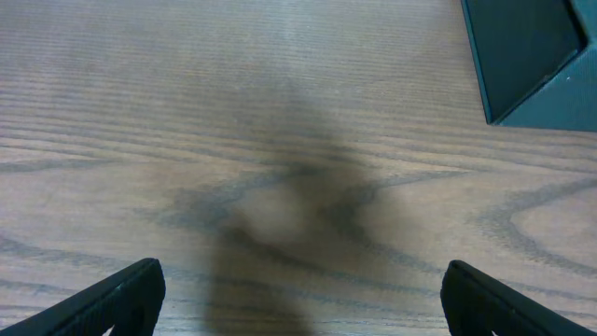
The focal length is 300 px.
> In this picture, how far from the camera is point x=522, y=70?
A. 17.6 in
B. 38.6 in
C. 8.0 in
C
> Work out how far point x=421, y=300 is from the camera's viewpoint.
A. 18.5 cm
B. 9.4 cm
A
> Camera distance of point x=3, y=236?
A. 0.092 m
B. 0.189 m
B
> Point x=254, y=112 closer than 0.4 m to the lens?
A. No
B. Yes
B
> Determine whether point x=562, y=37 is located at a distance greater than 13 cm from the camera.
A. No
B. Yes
B
